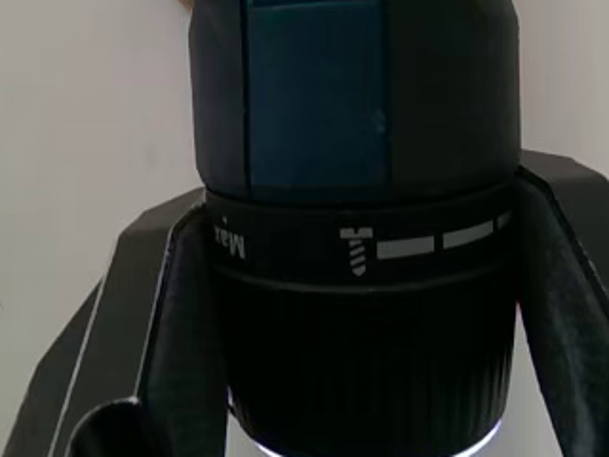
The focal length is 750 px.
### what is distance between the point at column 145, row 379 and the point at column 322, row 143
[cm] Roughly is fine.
3 cm

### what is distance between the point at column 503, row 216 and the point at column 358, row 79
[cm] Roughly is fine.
2 cm

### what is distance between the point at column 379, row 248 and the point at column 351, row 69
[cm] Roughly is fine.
2 cm

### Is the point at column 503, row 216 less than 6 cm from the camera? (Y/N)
N

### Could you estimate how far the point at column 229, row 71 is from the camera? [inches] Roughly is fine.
3 in

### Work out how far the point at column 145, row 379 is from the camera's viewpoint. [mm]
64 mm

